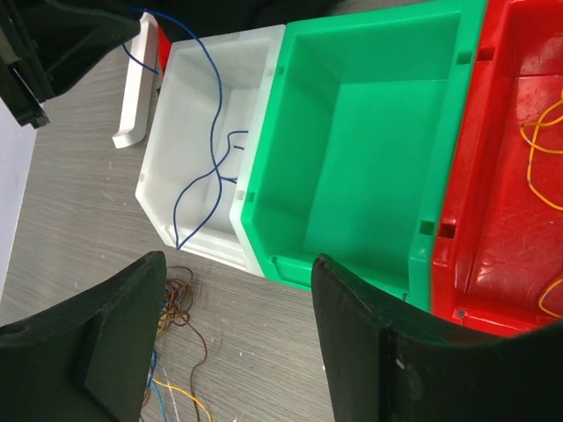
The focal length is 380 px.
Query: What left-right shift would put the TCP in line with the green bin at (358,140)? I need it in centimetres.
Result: 9.4 centimetres to the right
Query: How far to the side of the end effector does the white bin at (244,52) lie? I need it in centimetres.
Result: 0.4 centimetres to the right
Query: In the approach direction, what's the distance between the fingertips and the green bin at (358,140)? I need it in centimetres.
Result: 15.5 centimetres
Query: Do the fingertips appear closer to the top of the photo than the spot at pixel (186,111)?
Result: no
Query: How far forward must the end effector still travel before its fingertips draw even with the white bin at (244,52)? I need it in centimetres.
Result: 20.7 centimetres
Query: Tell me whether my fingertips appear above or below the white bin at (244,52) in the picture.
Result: below
